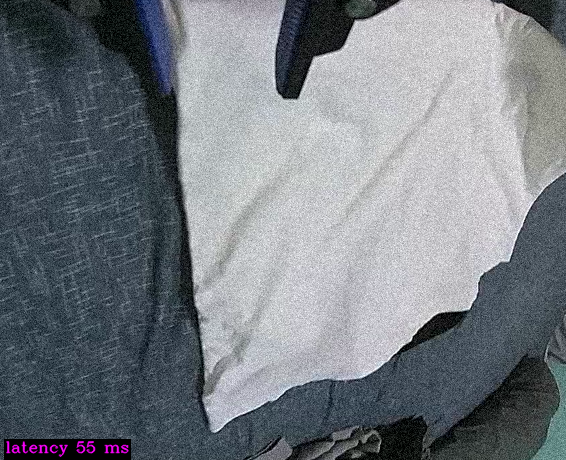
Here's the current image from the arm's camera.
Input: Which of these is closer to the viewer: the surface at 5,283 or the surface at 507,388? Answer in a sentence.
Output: Depth-wise, of the surface at 5,283 and the surface at 507,388, the nearer is the surface at 5,283.
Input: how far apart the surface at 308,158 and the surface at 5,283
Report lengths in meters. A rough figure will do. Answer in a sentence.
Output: Between the surface at 308,158 and the surface at 5,283, the distance is 0.20 m.
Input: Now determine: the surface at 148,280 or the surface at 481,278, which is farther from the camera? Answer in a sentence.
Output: Of the two, the surface at 148,280 and the surface at 481,278, the farther is the surface at 481,278.
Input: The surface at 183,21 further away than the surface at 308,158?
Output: no
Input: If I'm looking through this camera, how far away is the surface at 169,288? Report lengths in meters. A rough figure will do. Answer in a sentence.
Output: Along the camera's viewing axis, the surface at 169,288 is 0.26 m out.
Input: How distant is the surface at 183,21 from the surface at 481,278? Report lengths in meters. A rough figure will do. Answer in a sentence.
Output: Going straight from the surface at 481,278 to the surface at 183,21 covers 0.54 m.
